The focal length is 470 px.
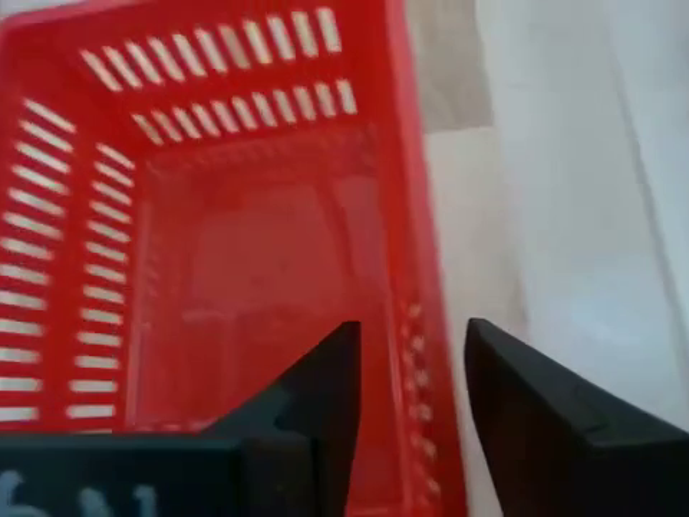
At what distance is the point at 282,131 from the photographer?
177 millimetres

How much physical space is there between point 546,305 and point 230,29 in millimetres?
126

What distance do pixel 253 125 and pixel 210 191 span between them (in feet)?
0.10

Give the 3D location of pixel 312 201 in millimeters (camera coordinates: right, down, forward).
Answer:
(-11, -20, 166)

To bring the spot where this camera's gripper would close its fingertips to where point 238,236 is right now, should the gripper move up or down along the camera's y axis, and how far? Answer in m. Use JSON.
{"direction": "up", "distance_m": 0.027}

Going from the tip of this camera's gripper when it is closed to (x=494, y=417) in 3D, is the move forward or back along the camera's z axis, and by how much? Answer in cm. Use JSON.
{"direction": "back", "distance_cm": 2.4}

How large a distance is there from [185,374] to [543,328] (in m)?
0.12

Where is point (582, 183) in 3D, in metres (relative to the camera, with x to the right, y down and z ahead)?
(0.078, -0.025, 0.149)

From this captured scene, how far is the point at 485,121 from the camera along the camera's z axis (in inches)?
6.40

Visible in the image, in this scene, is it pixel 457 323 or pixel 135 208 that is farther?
pixel 135 208

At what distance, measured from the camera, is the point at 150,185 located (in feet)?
0.59

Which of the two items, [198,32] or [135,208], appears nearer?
[198,32]

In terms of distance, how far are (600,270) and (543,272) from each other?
0.056ft

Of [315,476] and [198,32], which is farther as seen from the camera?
[198,32]

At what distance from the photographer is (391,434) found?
0.14m

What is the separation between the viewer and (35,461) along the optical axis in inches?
1.46

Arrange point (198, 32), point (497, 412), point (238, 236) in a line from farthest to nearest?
point (238, 236)
point (198, 32)
point (497, 412)

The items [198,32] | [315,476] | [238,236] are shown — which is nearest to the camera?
[315,476]

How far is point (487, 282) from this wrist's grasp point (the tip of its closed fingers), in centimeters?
5.0

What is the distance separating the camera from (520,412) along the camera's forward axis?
0.07 m

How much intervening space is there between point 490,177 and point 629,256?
0.05 m

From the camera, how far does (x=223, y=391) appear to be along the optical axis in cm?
15.3

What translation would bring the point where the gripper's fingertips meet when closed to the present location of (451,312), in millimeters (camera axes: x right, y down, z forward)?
(18, -2, 38)

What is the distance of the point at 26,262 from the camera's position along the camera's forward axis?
0.447 ft

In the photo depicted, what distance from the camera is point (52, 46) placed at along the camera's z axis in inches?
5.60

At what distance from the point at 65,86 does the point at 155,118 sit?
29 millimetres

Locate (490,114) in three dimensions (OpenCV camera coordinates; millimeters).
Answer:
(52, -51, 163)
